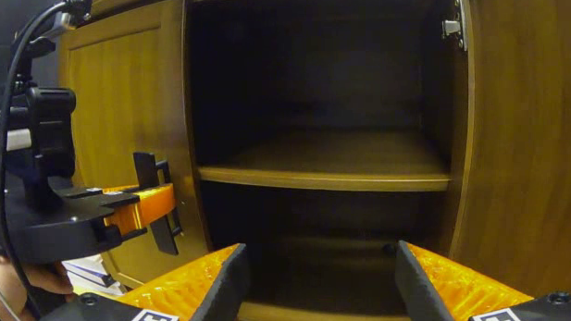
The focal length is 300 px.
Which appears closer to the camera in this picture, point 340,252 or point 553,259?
point 553,259

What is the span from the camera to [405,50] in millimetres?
559

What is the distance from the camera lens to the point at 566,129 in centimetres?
8.3

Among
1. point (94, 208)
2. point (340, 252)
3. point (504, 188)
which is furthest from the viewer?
point (340, 252)

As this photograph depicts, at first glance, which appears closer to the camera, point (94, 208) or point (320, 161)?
point (94, 208)

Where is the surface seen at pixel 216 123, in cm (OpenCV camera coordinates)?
(-9.3, -5.3, 38.1)

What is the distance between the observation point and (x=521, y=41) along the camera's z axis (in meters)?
0.11

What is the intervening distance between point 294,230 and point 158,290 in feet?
2.18

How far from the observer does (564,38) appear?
0.235 ft

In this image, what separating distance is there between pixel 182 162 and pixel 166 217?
74 mm

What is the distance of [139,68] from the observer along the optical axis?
0.30 meters

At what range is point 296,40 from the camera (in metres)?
0.62

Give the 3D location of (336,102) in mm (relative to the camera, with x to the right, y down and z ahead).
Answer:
(113, -147, 639)

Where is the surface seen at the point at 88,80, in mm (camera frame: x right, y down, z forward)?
(-280, -113, 331)

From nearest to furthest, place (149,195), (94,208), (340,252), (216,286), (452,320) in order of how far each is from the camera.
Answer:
(452,320) < (216,286) < (94,208) < (149,195) < (340,252)

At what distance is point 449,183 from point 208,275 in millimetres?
235

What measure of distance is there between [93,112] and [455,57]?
44.5 centimetres

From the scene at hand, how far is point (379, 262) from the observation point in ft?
1.86

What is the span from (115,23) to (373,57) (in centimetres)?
51.3

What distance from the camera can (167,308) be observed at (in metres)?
0.09

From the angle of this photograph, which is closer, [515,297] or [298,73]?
[515,297]

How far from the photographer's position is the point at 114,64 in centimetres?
31.0

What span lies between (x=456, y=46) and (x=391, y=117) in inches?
16.52
